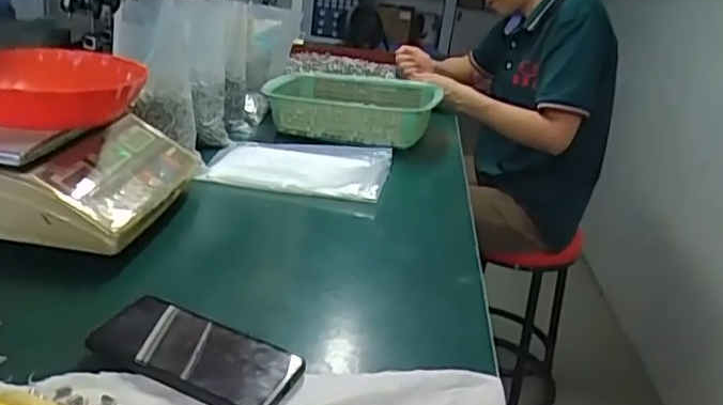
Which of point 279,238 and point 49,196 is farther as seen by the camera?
point 279,238

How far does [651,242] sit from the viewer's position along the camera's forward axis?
5.269 ft

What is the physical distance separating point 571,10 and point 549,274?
610 mm

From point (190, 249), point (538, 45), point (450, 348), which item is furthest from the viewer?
point (538, 45)

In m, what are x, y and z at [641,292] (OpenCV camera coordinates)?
(0.686, 0.221, 1.662)

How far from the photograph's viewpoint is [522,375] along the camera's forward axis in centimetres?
164.7

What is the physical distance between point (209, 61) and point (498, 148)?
65.7 centimetres

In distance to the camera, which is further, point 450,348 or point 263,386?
point 450,348

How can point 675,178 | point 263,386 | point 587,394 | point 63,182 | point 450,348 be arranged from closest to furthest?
point 263,386 → point 450,348 → point 63,182 → point 675,178 → point 587,394

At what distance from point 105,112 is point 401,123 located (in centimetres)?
47.8

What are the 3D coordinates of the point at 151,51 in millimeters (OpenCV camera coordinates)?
(-310, -222, 963)

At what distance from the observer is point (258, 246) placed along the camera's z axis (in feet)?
2.469

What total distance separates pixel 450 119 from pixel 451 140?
9.2 centimetres

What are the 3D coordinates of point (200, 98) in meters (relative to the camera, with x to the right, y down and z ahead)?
(-0.242, -0.156, 0.984)

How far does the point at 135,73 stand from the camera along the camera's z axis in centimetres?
75.2

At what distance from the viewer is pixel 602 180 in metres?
1.489

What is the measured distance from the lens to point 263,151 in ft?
3.227

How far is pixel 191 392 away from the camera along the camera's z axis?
0.481 metres

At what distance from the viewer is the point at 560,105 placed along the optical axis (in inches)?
49.80

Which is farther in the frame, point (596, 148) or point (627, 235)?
point (627, 235)

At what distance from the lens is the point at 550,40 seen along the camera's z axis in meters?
1.293

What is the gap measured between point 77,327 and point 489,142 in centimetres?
96.8

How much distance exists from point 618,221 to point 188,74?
1055 millimetres
